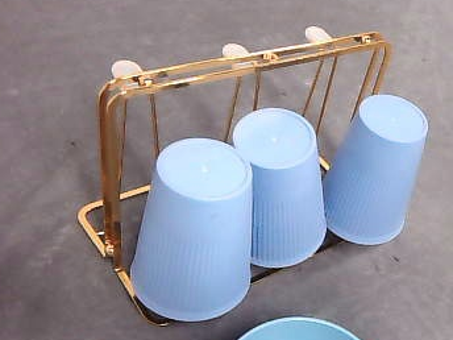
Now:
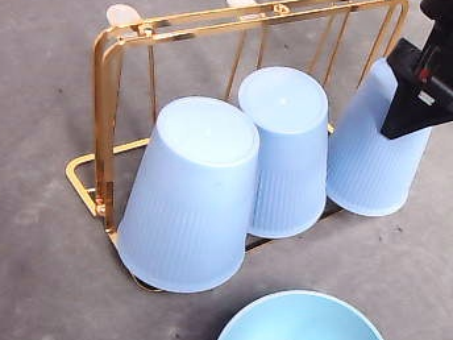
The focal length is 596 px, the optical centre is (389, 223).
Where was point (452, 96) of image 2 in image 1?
moved
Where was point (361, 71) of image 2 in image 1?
[352, 111]
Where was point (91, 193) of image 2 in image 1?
[101, 235]
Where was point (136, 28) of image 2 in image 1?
[137, 79]
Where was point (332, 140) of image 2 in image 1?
[328, 176]
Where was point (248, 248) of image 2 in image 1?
[251, 281]
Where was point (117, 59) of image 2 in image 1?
[121, 109]
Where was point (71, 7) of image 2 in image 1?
[83, 67]
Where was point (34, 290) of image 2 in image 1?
[48, 327]
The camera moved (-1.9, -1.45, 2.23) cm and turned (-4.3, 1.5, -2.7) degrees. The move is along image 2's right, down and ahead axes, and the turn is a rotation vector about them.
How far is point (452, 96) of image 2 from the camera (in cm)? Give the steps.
Match in image 1: it moved, so can't triangulate
Depth by eye ≈ 40.2 cm
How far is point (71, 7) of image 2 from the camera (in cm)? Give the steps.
Match in image 1: (83, 67)
Lens distortion: small
Corrected for the turn = (83, 67) rotated by (4.3, -1.5, 2.7) degrees = (64, 0)
Shift in x = 64 - 71 = -7 px, too small to triangulate
Depth by eye ≈ 56.1 cm
